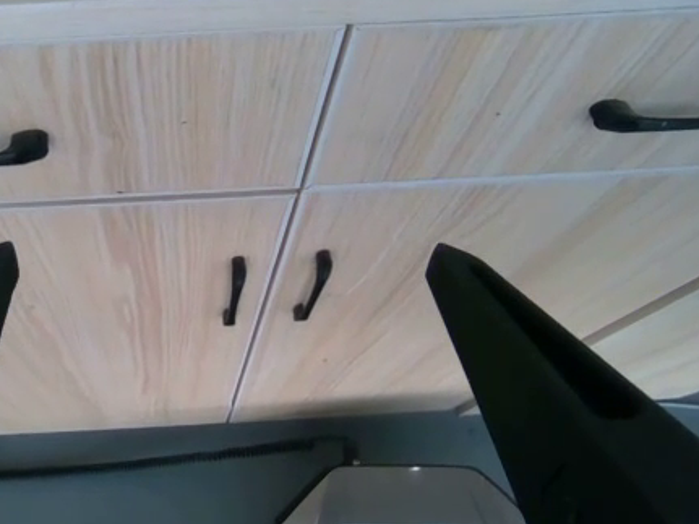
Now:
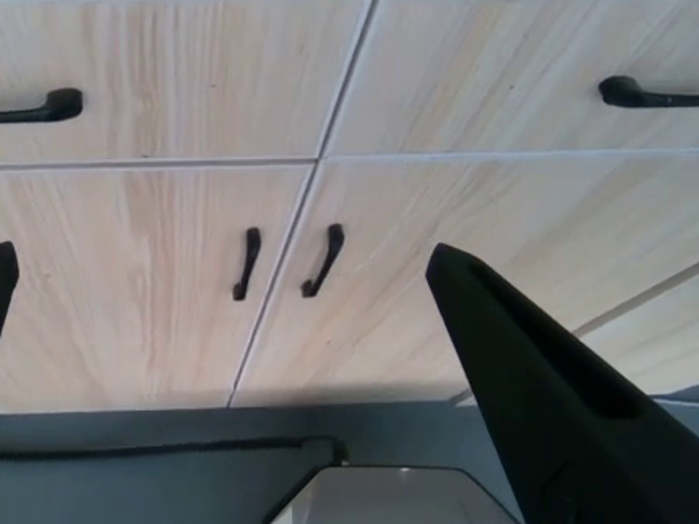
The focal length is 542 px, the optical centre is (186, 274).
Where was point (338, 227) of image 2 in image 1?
[325, 253]
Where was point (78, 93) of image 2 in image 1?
[43, 134]
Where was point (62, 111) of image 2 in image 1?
[27, 154]
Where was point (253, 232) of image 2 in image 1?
[238, 260]
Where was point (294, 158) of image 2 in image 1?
[274, 189]
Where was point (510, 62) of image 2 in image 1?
[494, 89]
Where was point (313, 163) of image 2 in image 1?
[295, 193]
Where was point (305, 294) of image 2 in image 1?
[297, 317]
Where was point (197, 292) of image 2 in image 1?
[185, 318]
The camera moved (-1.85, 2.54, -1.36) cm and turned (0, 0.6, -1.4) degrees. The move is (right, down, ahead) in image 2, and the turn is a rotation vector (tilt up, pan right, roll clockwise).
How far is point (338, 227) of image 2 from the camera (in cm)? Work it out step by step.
Same point in image 1: (325, 253)
Lens distortion: small
With the camera's turn undone = (325, 253) rotated by (0, -0.6, 1.4) degrees = (319, 256)
Disparity in y = 256 − 227 = 29 px
Pixels from centre = 256 − 274 = -18 px
Depth = (focal length × move down − pixels from centre × move ahead) / disparity = (542 × 2.54 − (-18) × (-1.36)) / 29 = (1376.68 − 24.48) / 29 = 1352.2 / 29 = 46.6 cm
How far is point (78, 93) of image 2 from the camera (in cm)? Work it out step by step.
Same point in image 1: (43, 134)
Lens distortion: small
With the camera's turn undone = (43, 134) rotated by (0, -0.6, 1.4) degrees = (40, 130)
Disparity in x = 40 − 78 = -38 px
Pixels from centre = 40 − 186 = -146 px
Depth = (focal length × move right − pixels from centre × move ahead) / disparity = (542 × (-1.85) − (-146) × (-1.36)) / (-38) = (-1002.7 − 198.56) / (-38) = -1201.26 / (-38) = 31.6 cm
